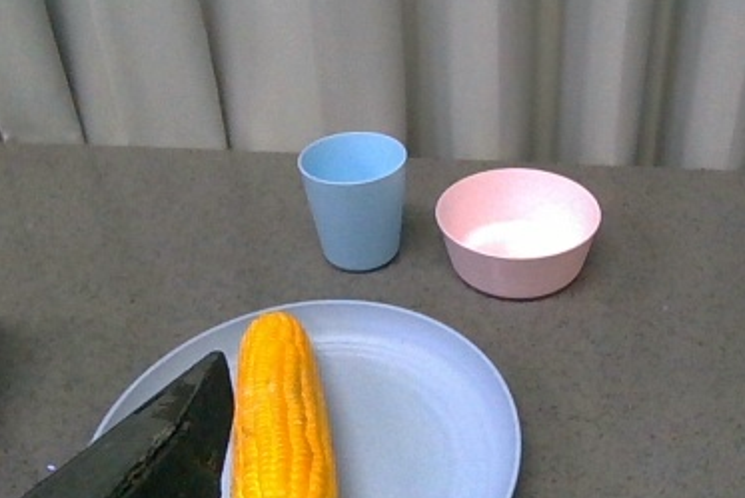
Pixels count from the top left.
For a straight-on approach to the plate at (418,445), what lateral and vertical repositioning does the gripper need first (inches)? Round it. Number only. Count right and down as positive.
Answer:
[-2, 11]
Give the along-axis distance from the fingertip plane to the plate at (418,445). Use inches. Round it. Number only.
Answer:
9
